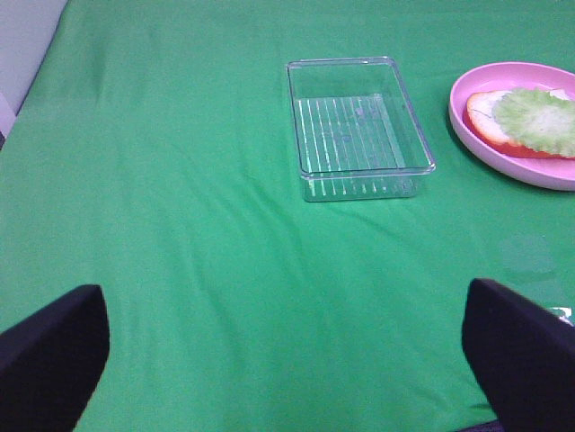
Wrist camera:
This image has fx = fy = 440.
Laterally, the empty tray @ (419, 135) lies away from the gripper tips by 14.4 cm to the right.
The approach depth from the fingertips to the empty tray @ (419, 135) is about 35.3 cm.
